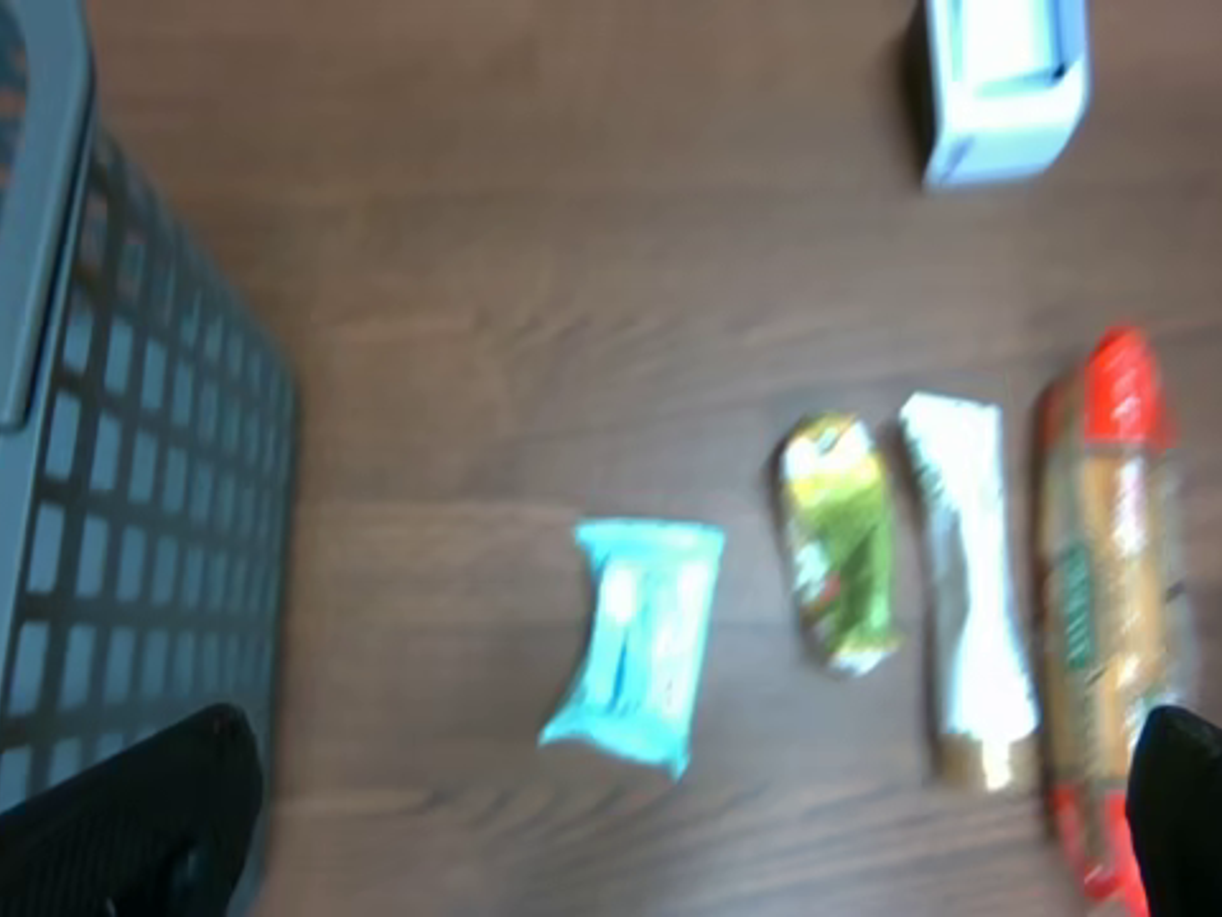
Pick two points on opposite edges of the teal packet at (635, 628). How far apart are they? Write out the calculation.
Physical size ≈ 13.0 cm
Edges: (614, 752), (654, 521)
Size in the image = √((654 − 614)² + (752 − 521)²) = 234 px
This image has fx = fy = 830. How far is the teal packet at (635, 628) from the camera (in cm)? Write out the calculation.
Distance = focal length × physical size / size in the image = 830 × 13.0 / 234 = 46.1 cm
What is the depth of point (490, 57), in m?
0.57
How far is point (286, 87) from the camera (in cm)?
56.3
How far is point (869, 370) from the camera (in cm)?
52.3
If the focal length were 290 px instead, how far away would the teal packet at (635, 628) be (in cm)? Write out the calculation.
Distance = focal length × physical size / size in the image = 290 × 13.0 / 234 = 16.1 cm
